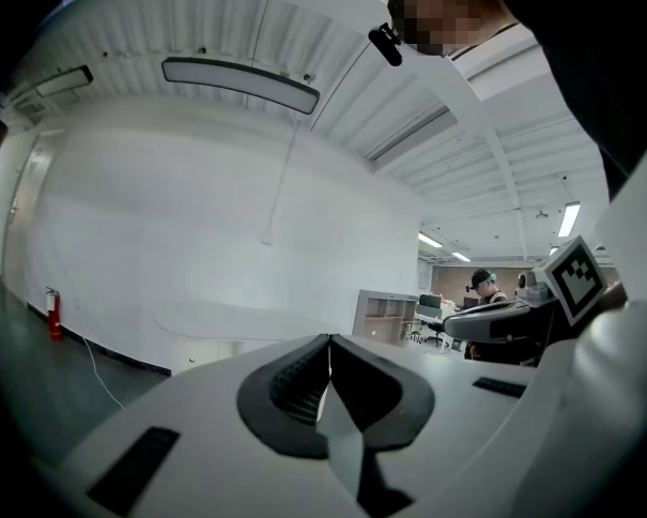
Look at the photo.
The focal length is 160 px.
> Distance of the spot at pixel column 298, row 232 from the lens? Report lengths in m. Leave out the unit.
1.42
> Which has more distance from the camera: the spot at pixel column 312, row 323 or the spot at pixel column 198, row 197?
spot at pixel column 312, row 323
> Depth of the spot at pixel column 347, row 156 from the viewer? Report lengths in m. Leave out the unit.
1.66
> Tell me if the spot at pixel column 242, row 293 is farther away than the spot at pixel column 448, row 172. Return a boolean.
false
> Determine whether the spot at pixel column 215, row 155 is located at a distance greater than 0.63 meters from the camera. Return a boolean.
true
> I'm wondering how far the spot at pixel column 198, row 197 is from the spot at pixel column 347, row 156. Report lengths in m. Leave out the unit.
1.57
> The spot at pixel column 242, row 293 to the spot at pixel column 298, row 232, how far? Report lengths in m. Leave out the unit.
0.70
> Give me the direct distance from the spot at pixel column 215, row 155 to the spot at pixel column 448, row 172. Report lengths in m. Leave out the unit.
2.60
